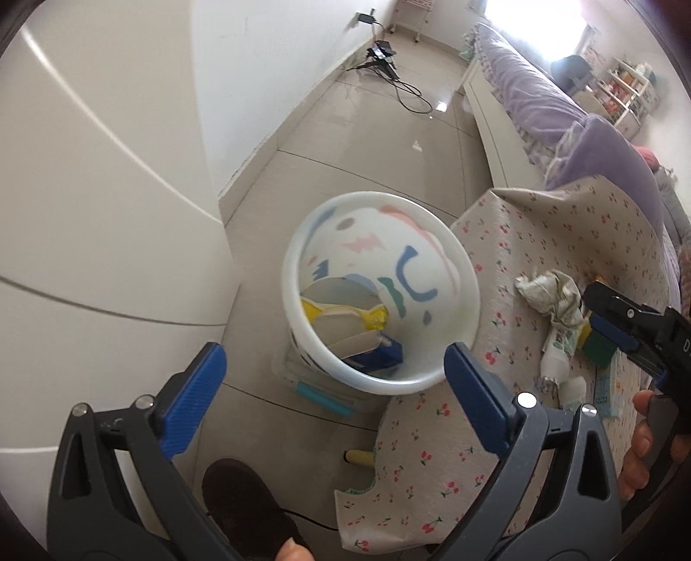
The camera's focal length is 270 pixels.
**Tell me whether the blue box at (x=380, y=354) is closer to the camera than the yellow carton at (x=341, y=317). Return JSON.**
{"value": true}

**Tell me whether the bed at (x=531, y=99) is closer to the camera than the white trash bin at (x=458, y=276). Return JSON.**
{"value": false}

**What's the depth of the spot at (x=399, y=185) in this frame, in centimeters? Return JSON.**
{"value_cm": 72.1}

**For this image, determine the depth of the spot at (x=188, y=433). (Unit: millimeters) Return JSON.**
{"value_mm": 66}

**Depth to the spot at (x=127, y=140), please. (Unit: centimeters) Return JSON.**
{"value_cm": 10.5}

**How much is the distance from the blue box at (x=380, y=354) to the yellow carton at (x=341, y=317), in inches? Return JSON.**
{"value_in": 2.7}

